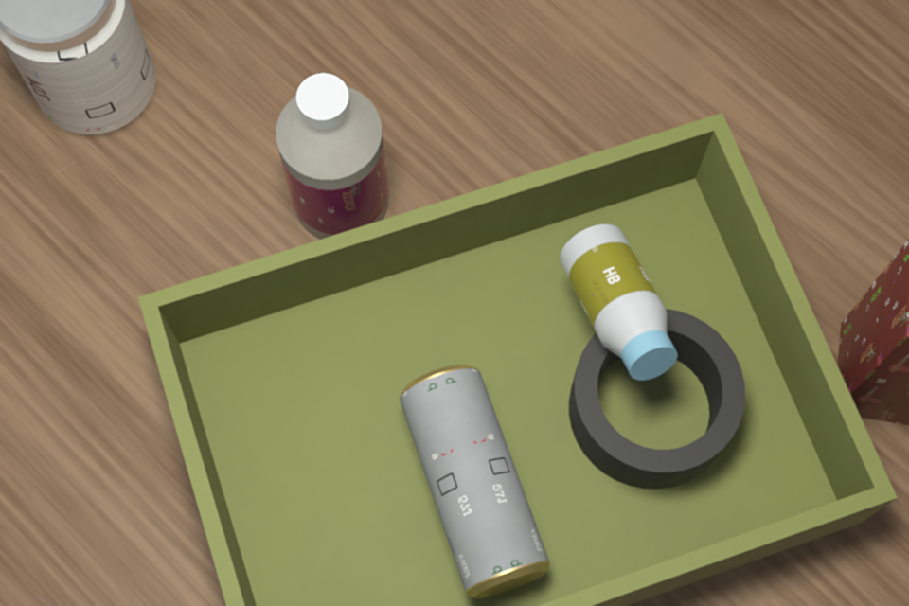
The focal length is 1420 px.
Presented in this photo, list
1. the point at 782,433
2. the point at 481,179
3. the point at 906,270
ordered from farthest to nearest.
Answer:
the point at 481,179 → the point at 782,433 → the point at 906,270

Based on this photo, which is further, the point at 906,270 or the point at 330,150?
the point at 330,150

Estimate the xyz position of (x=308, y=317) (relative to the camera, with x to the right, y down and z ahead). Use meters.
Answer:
(-0.095, 0.010, 0.925)

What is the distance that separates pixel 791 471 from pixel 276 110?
16.54 inches

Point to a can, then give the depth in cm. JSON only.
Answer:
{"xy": [473, 481], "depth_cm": 83.5}

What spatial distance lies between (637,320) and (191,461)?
27.1cm

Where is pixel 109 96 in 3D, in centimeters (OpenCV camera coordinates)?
(-22.6, -13.5, 92.8)

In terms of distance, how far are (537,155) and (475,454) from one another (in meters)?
0.23

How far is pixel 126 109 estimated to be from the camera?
3.130 feet

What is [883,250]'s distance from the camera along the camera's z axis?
0.94 meters

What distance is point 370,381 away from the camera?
91.1 centimetres

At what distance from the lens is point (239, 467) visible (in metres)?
0.89

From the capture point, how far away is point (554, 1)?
1008 millimetres

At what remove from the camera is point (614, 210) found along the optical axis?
0.95 metres

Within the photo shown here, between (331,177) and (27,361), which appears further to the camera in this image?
(27,361)

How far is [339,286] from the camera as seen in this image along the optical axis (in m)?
0.92

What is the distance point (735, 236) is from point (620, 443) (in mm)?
166

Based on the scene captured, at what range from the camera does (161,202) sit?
3.136 ft
